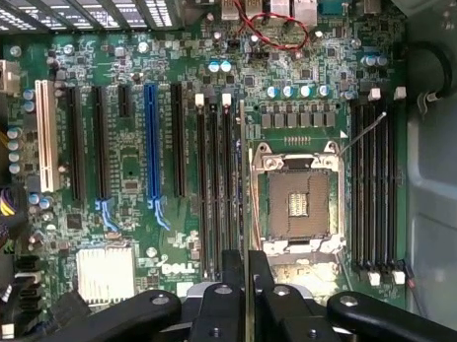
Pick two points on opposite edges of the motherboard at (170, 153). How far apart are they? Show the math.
True size ~ 31.8 cm
Opposite edges: (9, 153), (405, 153)
Apparent size = 405 - 9 = 396 px
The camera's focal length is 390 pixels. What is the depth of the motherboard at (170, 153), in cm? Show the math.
Depth = focal length * true size / apparent size = 390 * 31.8 / 396 = 31.3 cm
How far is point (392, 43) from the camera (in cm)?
31.4
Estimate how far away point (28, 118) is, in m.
0.305
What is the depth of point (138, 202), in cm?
31.6
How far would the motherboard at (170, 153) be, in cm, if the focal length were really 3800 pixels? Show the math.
Depth = focal length * true size / apparent size = 3800 * 31.8 / 396 = 305.2 cm
